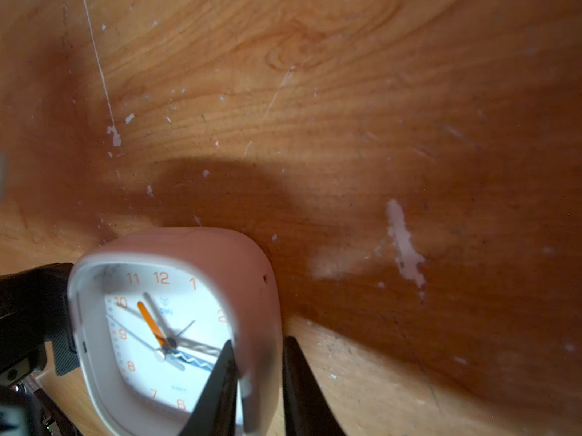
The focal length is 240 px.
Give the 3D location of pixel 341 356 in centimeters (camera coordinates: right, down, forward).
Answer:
(2.1, 5.5, 10.9)

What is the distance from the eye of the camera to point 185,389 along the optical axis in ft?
0.36

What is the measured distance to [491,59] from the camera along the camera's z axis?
7.2 centimetres

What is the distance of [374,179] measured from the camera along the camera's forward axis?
0.09 m

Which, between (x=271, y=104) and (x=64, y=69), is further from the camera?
(x=64, y=69)

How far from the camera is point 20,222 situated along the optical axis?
270mm

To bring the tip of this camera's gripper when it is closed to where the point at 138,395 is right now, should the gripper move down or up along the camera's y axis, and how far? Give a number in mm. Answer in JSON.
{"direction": "down", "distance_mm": 35}

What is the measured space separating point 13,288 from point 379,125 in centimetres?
23.3

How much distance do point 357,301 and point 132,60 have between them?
167 mm

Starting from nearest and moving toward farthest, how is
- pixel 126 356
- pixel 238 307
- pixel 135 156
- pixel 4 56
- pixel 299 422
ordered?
pixel 299 422 < pixel 238 307 < pixel 126 356 < pixel 135 156 < pixel 4 56

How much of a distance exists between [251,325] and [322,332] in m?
0.04

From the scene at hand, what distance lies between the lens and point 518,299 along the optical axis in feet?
0.26

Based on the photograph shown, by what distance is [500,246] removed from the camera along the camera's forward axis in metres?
0.08

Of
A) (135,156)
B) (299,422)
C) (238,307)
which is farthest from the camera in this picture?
(135,156)

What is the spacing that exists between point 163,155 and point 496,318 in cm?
15.8

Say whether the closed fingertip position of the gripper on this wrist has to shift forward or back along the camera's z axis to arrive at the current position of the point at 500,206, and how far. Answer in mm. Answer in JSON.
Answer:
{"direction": "back", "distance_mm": 18}

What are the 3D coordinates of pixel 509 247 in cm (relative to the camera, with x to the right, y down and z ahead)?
(6.2, 0.8, 7.9)

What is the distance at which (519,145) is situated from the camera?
73 mm

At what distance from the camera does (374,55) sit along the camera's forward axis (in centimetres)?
8.2

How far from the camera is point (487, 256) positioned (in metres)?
0.08

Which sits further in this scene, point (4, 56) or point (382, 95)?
point (4, 56)

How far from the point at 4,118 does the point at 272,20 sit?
1.115 feet

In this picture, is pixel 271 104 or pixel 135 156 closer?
pixel 271 104

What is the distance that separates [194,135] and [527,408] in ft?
0.52

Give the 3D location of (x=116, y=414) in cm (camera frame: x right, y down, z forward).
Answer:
(-8.6, 9.0, 11.2)

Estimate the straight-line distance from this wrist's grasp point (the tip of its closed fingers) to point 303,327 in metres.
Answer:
0.03

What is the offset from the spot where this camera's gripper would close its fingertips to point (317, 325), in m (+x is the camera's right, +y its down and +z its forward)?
(0.022, -0.005, 0.016)
